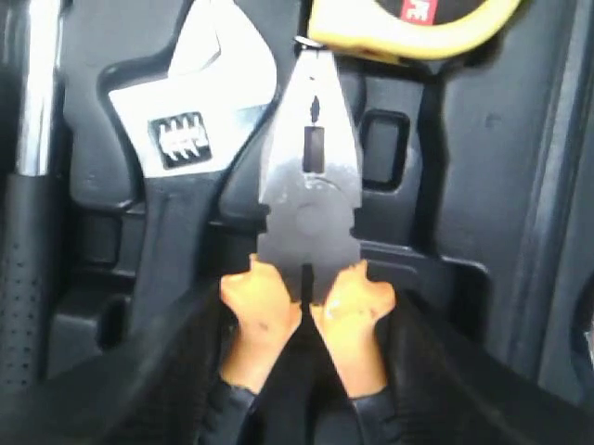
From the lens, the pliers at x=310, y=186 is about 11.3cm away.
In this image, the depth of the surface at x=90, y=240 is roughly 16.7cm.
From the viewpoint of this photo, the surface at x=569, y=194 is 13.3cm away.
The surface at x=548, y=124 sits 13.0cm from the camera.
